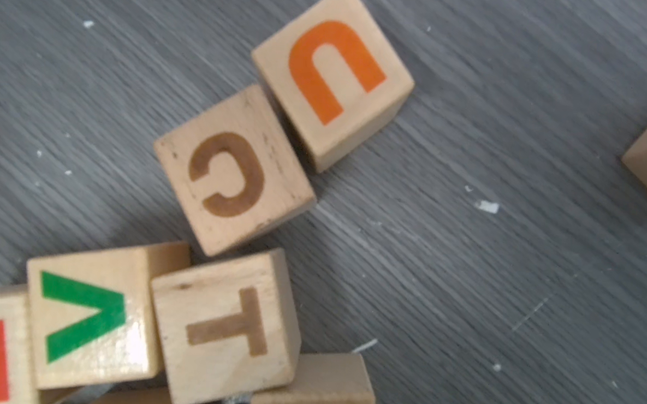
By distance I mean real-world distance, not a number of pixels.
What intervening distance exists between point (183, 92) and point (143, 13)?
0.027 m

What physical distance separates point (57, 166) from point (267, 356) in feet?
0.294

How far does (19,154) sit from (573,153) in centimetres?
17.4

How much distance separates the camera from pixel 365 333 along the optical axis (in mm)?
111

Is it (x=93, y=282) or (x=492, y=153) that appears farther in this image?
(x=492, y=153)

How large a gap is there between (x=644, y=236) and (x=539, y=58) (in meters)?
0.061

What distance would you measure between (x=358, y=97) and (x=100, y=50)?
88 mm

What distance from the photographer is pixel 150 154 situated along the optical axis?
0.382 feet

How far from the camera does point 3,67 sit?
0.392 ft

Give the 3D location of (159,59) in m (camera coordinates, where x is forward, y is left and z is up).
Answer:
(0.118, 0.052, 0.042)

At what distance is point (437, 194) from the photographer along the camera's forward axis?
0.113 meters

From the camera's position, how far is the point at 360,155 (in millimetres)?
115

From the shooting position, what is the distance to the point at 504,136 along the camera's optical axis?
11.4 cm

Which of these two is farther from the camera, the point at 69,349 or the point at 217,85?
the point at 217,85

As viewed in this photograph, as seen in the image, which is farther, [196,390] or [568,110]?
[568,110]

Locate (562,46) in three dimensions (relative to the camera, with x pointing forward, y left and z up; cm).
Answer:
(11.5, -7.5, 4.5)

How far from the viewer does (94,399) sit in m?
0.111

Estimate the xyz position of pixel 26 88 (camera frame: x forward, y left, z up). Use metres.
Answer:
(0.119, 0.094, 0.033)

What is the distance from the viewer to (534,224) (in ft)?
0.368

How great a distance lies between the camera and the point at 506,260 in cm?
11.2

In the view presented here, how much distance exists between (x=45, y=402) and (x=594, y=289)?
15.4 centimetres
